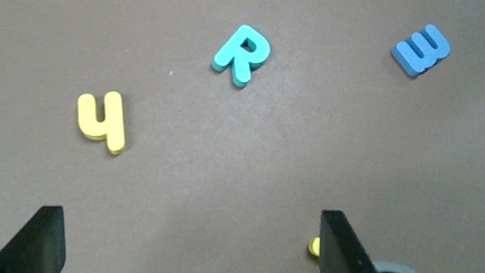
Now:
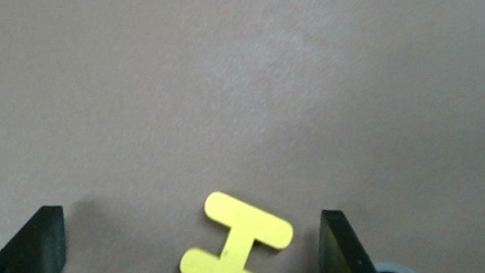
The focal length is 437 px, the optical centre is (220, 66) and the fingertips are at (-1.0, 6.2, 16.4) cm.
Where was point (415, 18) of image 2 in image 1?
[432, 116]
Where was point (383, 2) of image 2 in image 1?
[409, 104]
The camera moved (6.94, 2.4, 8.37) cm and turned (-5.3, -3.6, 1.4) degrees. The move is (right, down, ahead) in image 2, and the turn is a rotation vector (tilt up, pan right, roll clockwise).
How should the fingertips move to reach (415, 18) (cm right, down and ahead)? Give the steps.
Same point in image 1: (432, 116)
Lens distortion: small
With the camera's turn undone = (432, 116) rotated by (5.3, 3.6, -1.4) degrees = (466, 71)
Parallax in y = 71 − 18 = 53 px
Pixels from centre = 71 − 66 = 5 px
Depth = (focal length × move down − pixels from centre × move ahead) / parallax = (437 × 2.4 − 5 × 8.37) / 53 = (1048.8 − 41.85) / 53 = 1006.95 / 53 = 19.0 cm
Right of the camera = (x − centre x) × depth / focal length = (415 − 220) × 19.0 / 437 = 8.5 cm
Down from the camera = (y − centre y) × depth / focal length = (18 − 66) × 19.0 / 437 = -2.1 cm
From the fingertips = (right, down, depth) − fingertips = (8.5, -2.1, 19.0) − (-1.0, 6.2, 16.4) = (9.5, -8.3, 2.6) cm
Between the fingers? no
